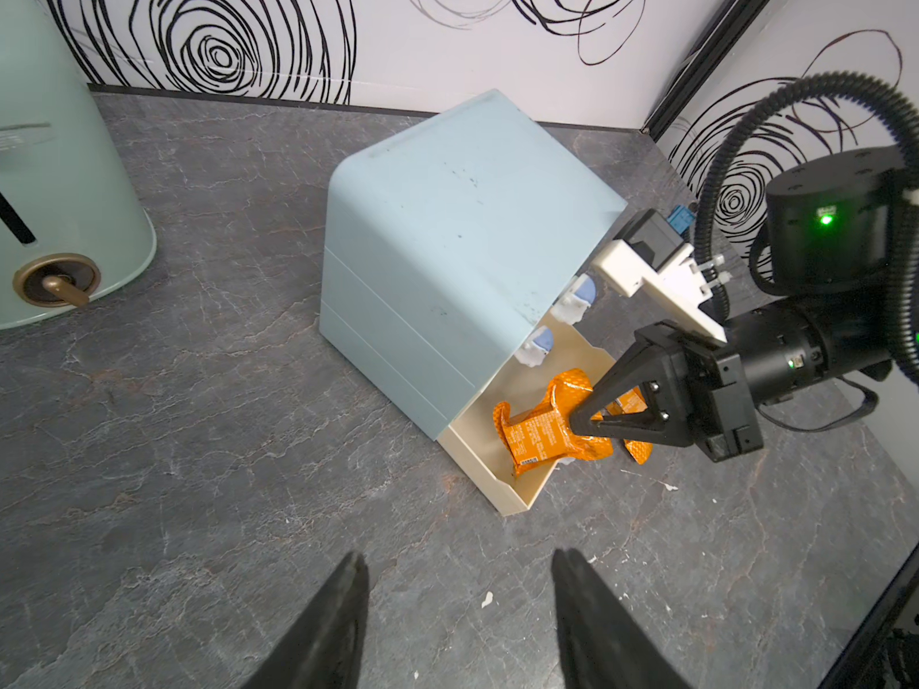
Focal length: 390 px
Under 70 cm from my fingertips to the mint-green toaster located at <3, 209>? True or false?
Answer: True
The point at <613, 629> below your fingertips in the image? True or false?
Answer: True
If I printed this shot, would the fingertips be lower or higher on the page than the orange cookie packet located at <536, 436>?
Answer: Lower
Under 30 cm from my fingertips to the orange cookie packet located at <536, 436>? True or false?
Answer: True
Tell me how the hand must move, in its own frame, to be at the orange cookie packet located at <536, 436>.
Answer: Right: 5.7 cm, down: 9.7 cm and forward: 16.6 cm
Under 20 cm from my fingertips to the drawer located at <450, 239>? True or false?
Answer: True
